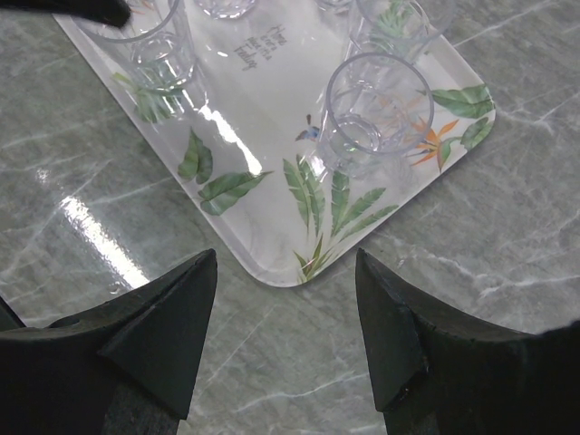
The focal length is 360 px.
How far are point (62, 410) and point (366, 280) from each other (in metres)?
0.090

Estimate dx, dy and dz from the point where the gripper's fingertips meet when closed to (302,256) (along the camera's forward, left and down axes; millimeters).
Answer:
(181, -10, 19)

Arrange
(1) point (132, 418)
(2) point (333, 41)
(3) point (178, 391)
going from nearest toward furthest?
(1) point (132, 418), (3) point (178, 391), (2) point (333, 41)

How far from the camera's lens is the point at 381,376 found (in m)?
0.102

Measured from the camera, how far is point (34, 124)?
1.099 feet

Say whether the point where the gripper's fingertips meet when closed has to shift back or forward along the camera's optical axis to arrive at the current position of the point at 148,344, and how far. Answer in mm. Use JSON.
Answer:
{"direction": "back", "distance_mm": 67}

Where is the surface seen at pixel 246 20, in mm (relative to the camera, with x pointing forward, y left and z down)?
(366, 52, -202)

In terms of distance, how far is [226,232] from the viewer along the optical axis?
1.060 feet

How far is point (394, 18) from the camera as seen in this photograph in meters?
0.384

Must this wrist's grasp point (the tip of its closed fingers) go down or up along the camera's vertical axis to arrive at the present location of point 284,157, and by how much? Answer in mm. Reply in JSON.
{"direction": "up", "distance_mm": 75}

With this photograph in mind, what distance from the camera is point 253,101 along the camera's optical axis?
1.150ft

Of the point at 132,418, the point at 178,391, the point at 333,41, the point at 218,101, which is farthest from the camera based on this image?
the point at 333,41

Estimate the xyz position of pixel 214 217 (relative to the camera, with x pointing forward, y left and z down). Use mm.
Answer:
(323, 75, 1)

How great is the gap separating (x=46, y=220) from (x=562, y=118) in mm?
535

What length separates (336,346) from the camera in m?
0.322

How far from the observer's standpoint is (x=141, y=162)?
337 millimetres

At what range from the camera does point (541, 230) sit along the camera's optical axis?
361mm

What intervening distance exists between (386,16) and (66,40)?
1.089 feet

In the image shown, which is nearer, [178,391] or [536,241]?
[178,391]

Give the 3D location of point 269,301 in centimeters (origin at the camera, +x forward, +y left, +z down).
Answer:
(32.4, 2.5, 7.8)

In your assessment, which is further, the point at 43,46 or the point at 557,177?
the point at 557,177

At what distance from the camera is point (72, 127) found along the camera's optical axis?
0.338 metres

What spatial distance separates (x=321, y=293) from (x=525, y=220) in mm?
224

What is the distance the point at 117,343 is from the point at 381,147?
0.321 meters

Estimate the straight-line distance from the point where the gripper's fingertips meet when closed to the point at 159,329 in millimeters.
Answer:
68

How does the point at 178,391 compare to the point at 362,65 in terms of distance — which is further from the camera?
the point at 362,65

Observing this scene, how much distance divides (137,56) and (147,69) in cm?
1.7
